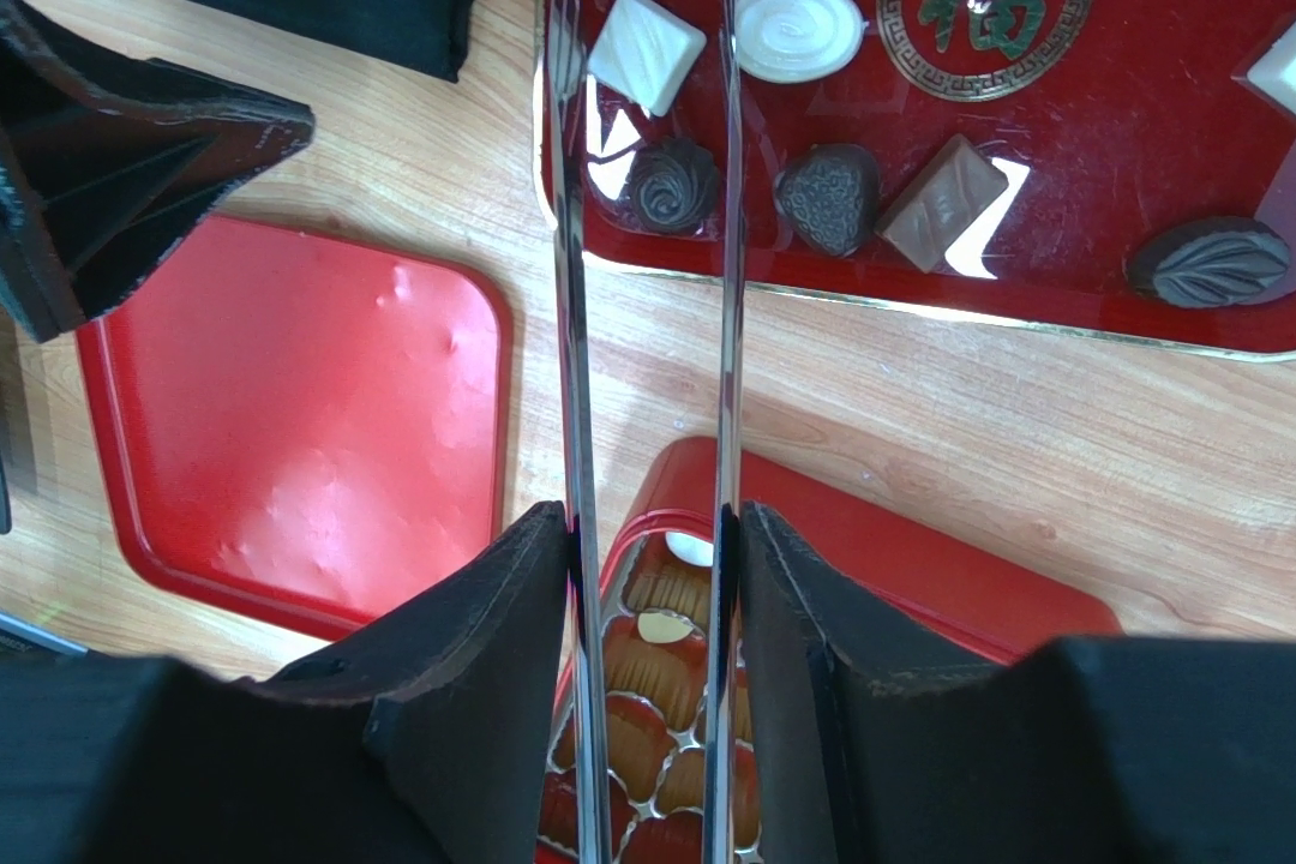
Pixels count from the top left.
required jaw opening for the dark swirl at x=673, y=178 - 2.8 centimeters
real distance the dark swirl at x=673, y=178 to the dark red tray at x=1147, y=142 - 13.2 centimeters
